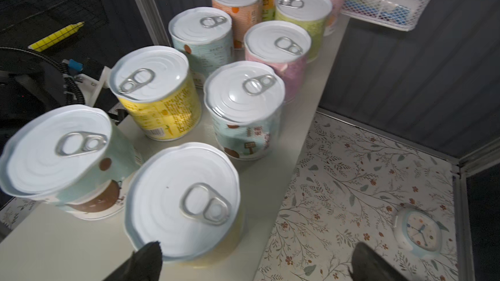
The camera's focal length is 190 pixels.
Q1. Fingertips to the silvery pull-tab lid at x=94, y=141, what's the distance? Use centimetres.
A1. 14.5

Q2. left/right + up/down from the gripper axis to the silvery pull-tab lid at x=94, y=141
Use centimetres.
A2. 12.3 to the left; 2.1 up

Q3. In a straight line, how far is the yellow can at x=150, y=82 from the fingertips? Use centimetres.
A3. 17.1

